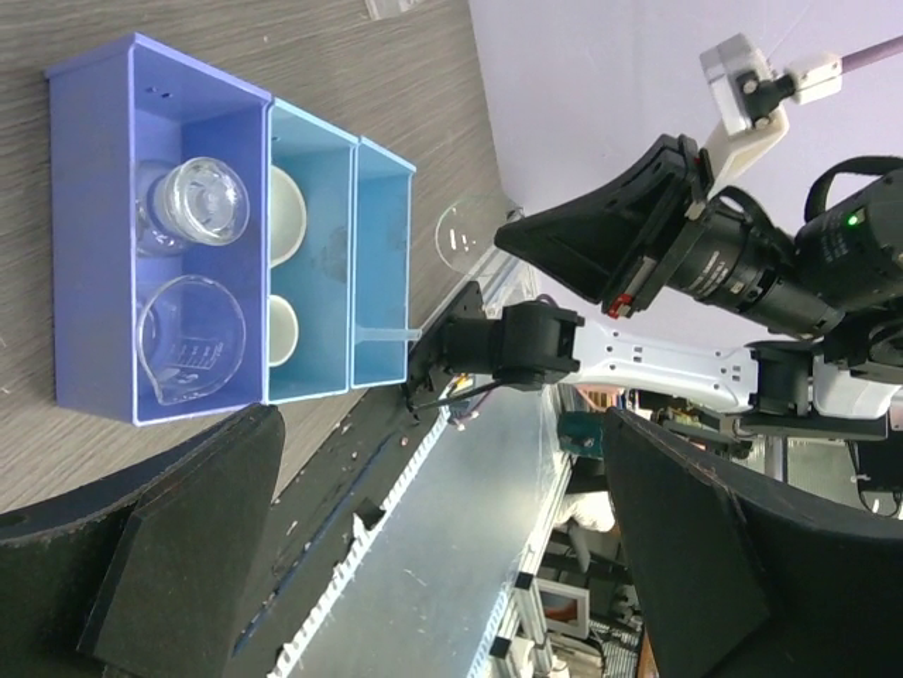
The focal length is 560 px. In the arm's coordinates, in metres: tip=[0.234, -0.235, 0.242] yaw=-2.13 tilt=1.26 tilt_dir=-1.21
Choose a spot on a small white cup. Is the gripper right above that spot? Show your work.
Small white cup: pixel (284, 321)
Spot straight below the gripper: (8, 376)
Offset right in the image ≈ 0.138 m
Offset up in the image ≈ 0.028 m
Image right, in the arm's axes = (cos(yaw), sin(yaw)) = (cos(-2.13), sin(-2.13)) = (-0.531, -0.848)
Image up, in the arm's axes = (-sin(yaw), cos(yaw)) = (0.848, -0.531)
Move = offset right × image right + offset up × image up = 0.138 × (-0.531, -0.848) + 0.028 × (0.848, -0.531) = (-0.050, -0.132) m
New position = tip + move = (0.234, -0.235) + (-0.050, -0.132) = (0.184, -0.367) m
Distance to move = √((-0.050)² + (-0.132)²) = 0.141 m
Lined up (within 0.02 m)? 0.141 ≥ 0.02, so no
